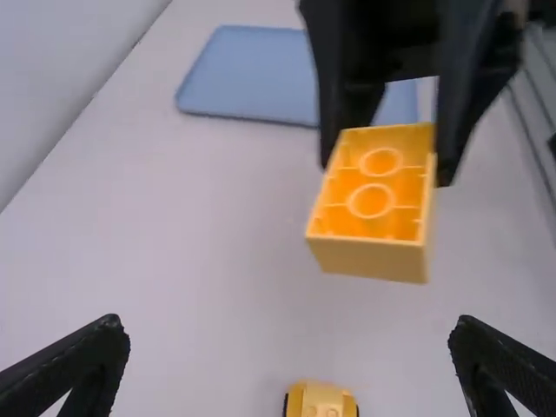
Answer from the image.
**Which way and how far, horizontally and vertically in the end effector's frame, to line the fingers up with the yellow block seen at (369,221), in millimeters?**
23 millimeters right, 29 millimeters up

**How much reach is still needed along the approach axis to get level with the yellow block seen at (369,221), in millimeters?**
12 millimeters

